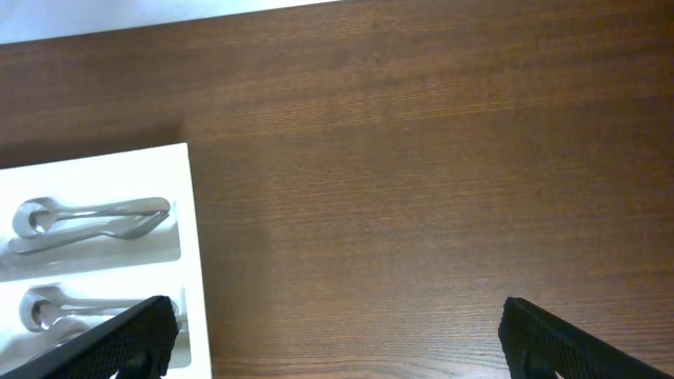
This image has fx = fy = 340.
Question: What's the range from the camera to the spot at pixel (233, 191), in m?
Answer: The camera is 0.385 m from the spot at pixel (233, 191).

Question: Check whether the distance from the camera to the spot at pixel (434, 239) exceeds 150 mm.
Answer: Yes

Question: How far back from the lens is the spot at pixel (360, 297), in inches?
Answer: It's roughly 14.3 in from the lens.

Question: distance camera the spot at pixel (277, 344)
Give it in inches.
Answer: Roughly 14.4 in.

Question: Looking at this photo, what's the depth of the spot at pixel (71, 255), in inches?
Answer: 15.2 in, roughly.

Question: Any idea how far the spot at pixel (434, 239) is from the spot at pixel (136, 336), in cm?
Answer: Looks like 32.5 cm.

